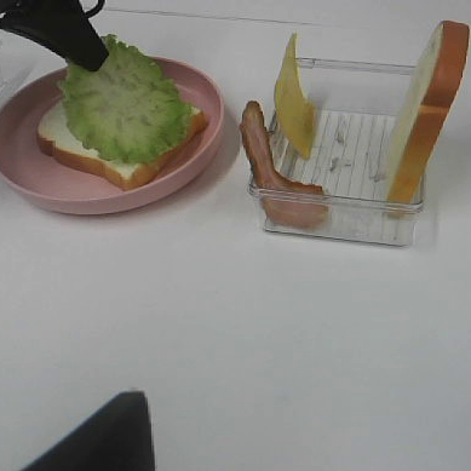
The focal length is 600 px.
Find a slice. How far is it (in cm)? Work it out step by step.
Pixel: (440, 67)
Edge pixels: (391, 200), (457, 24)
Size in pixels = √((457 - 391)² + (200 - 24)²) = 188 px
True size ≈ 13.1 cm
Distance from the camera = focal length · true size / size in pixels = 600 · 13.1 / 188 = 41.8 cm
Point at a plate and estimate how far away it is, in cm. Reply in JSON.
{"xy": [58, 188], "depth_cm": 51.4}
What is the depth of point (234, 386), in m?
0.398
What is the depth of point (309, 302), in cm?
44.3
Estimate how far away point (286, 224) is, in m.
0.483
